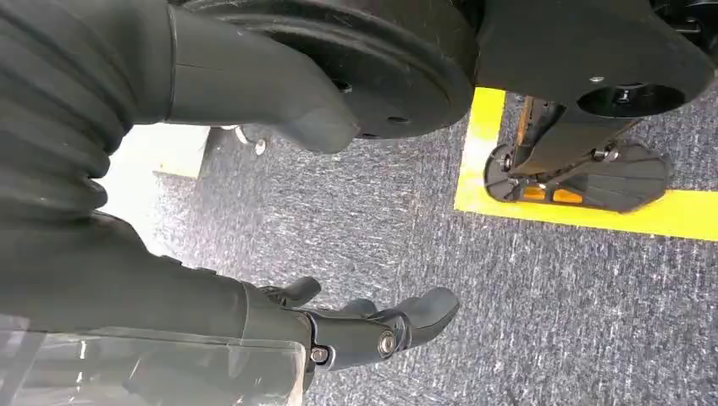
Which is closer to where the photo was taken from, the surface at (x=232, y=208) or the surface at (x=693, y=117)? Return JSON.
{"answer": "surface at (x=693, y=117)"}
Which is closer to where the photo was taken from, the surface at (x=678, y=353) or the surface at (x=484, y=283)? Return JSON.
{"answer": "surface at (x=678, y=353)"}
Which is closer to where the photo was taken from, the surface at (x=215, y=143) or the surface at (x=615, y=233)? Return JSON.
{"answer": "surface at (x=615, y=233)"}
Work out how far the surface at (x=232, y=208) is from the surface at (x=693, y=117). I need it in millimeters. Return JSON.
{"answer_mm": 1096}
